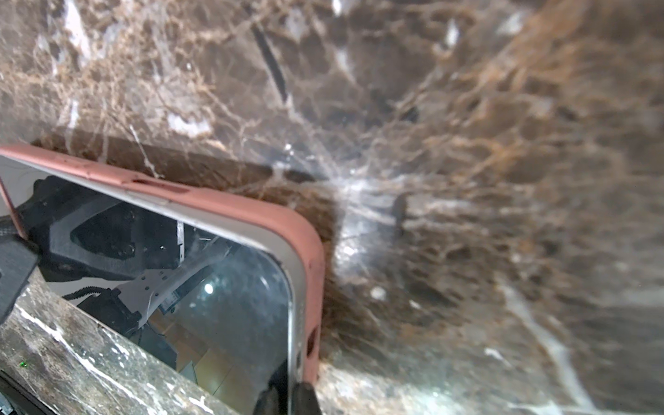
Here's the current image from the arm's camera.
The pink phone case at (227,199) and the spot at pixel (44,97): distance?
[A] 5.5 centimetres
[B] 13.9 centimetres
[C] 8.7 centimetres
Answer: C
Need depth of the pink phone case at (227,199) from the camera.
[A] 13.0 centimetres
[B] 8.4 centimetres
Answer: B
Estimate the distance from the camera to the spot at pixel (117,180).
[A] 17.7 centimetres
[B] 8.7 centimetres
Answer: B
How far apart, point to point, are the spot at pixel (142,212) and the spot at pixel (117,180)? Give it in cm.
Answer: 1.1 centimetres
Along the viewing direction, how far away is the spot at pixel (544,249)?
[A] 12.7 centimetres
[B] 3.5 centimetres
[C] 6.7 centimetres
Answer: C
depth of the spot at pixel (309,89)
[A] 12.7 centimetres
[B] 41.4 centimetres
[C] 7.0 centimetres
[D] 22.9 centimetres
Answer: C
